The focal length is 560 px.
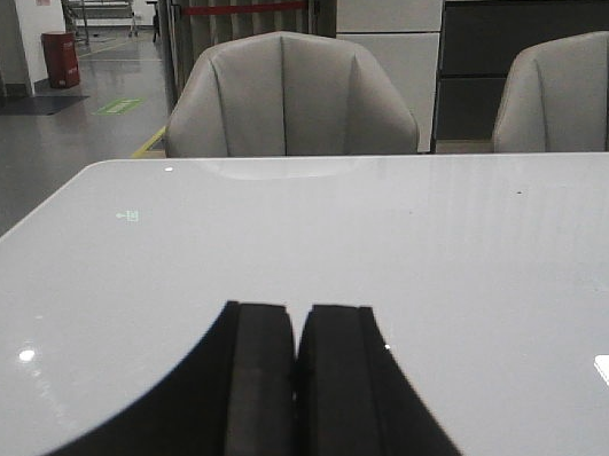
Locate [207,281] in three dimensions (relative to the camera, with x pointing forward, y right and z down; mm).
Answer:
(533, -92, 51)

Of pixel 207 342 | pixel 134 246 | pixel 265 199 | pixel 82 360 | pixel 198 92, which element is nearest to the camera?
pixel 207 342

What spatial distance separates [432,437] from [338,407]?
0.045 ft

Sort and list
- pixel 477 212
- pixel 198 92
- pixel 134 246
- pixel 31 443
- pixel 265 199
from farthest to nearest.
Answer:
1. pixel 198 92
2. pixel 265 199
3. pixel 477 212
4. pixel 134 246
5. pixel 31 443

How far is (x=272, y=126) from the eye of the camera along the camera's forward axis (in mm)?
1153

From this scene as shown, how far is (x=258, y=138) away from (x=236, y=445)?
1089mm

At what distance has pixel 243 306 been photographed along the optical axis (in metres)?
0.11

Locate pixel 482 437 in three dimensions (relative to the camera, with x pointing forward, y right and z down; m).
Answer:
(0.347, 0.108, 0.127)

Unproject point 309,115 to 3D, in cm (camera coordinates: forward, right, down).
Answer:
(115.2, 0.9, -23.2)

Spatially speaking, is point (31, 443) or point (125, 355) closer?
point (31, 443)

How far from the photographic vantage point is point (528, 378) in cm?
39.5

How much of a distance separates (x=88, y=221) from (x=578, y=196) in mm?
608

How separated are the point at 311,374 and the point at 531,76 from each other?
1.07 m

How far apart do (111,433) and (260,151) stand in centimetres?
109.2

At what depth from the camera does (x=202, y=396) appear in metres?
0.08

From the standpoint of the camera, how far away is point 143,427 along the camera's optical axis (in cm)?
7.4

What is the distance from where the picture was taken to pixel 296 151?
1170 millimetres

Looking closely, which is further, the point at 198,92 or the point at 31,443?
the point at 198,92

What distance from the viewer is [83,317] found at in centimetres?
48.0

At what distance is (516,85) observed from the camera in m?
1.03

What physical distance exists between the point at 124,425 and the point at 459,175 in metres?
0.78

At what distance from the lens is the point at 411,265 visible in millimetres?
557

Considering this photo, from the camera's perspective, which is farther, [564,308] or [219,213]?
[219,213]
